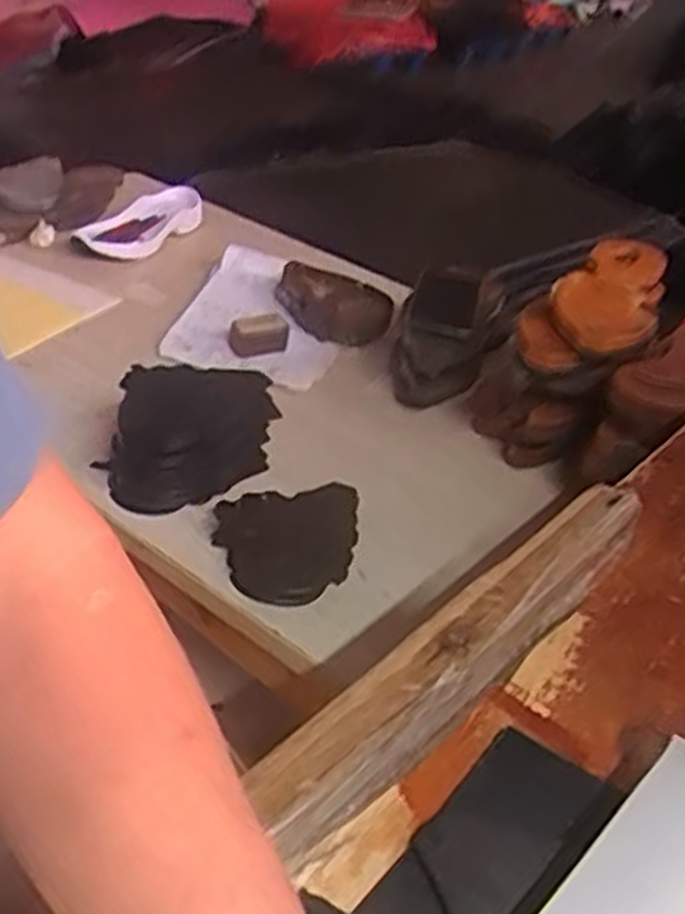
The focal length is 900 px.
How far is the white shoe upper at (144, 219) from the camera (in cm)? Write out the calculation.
Edge pixels: (90, 252), (200, 196)
Real span ≈ 18.5 cm
Apparent span = √((200 − 90)² + (252 − 196)²) = 123 px
Depth = focal length × real span / apparent span = 900 × 18.5 / 123 = 135.4 cm
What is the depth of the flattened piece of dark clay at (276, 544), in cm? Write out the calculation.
Edge pixels: (211, 540), (358, 540)
Real span ≈ 13.2 cm
Apparent span = 358 − 211 = 147 px
Depth = focal length × real span / apparent span = 900 × 13.2 / 147 = 80.8 cm
